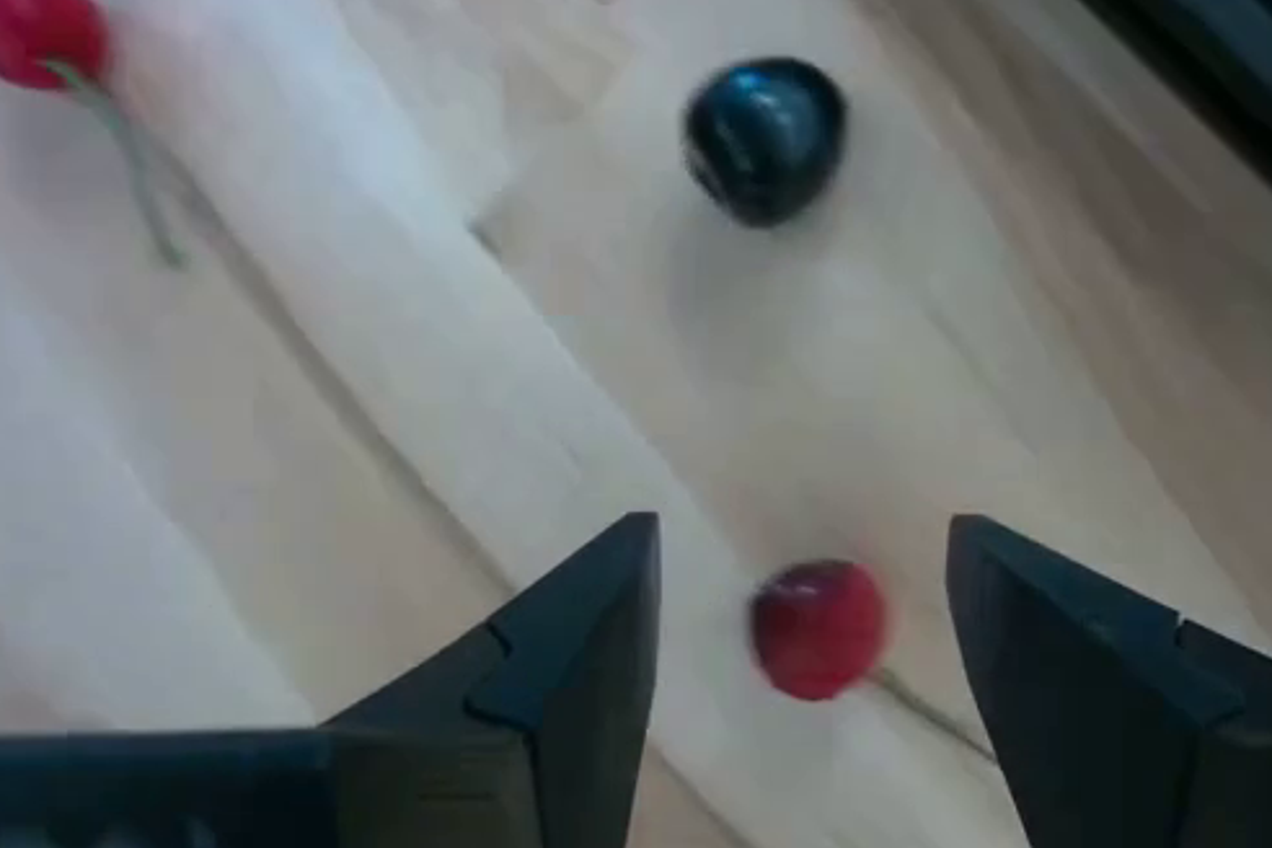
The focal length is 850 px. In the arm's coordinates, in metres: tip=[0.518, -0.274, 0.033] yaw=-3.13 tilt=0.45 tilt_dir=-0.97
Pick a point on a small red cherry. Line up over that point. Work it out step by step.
Small red cherry: at (818, 629)
Where the gripper would land: (856, 526)
Error right in the image: about -0.004 m
Error up in the image: about -0.014 m
Image right, in the arm's axes = (cos(yaw), sin(yaw)) = (cos(-3.13), sin(-3.13)) = (-1.000, -0.012)
Image up, in the arm's axes = (-sin(yaw), cos(yaw)) = (0.012, -1.000)
Move = error right * image right + error up * image up = -0.004 * (-1.000, -0.012) + (-0.014) * (0.012, -1.000) = (0.004, 0.014) m
Target = tip + move = (0.518, -0.274) + (0.004, 0.014) = (0.522, -0.260) m
Distance to move = sqrt(0.004^2 + 0.014^2) = 0.015 m
Lined up to begin with (within 0.02 m)? 0.015 < 0.02, so yes
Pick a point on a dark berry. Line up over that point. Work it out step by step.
Dark berry: at (763, 135)
Where the gripper would land: (856, 526)
Error right in the image: about -0.010 m
Error up in the image: about 0.058 m
Image right, in the arm's axes = (cos(yaw), sin(yaw)) = (cos(-3.13), sin(-3.13)) = (-1.000, -0.012)
Image up, in the arm's axes = (-sin(yaw), cos(yaw)) = (0.012, -1.000)
Move = error right * image right + error up * image up = -0.010 * (-1.000, -0.012) + 0.058 * (0.012, -1.000) = (0.011, -0.058) m
Target = tip + move = (0.518, -0.274) + (0.011, -0.058) = (0.529, -0.332) m
Distance to move = sqrt(0.011^2 + (-0.058)^2) = 0.059 m
Lined up to begin with (within 0.02 m)? 0.059 >= 0.02, so no
